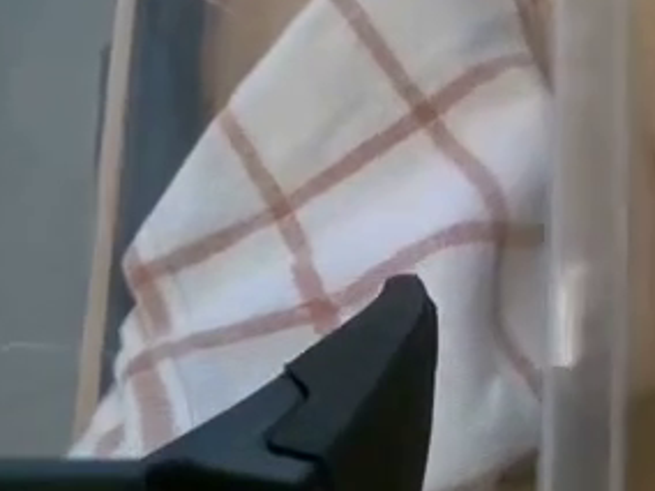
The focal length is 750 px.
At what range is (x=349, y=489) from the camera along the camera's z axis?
2.66 inches

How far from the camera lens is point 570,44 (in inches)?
10.43

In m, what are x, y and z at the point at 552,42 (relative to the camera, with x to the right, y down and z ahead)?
(0.084, -0.077, 0.268)

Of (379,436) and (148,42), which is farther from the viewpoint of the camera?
(148,42)

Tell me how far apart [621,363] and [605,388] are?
0.010m

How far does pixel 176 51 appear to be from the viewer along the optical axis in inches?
13.58

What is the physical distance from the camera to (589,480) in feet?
0.778

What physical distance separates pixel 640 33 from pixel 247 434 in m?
0.243

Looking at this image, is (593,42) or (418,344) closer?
(418,344)

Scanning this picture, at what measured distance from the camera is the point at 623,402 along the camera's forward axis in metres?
0.241

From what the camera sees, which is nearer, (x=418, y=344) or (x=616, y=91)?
(x=418, y=344)

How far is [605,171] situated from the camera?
0.835 feet

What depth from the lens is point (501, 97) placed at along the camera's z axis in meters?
0.250

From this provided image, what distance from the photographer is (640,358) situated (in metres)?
0.243

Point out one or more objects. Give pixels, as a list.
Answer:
- rust-orange check (328, 224)

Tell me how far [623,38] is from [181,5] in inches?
7.74

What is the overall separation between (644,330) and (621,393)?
2.3 cm

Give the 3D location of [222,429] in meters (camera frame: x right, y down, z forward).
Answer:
(-0.008, 0.015, 0.068)
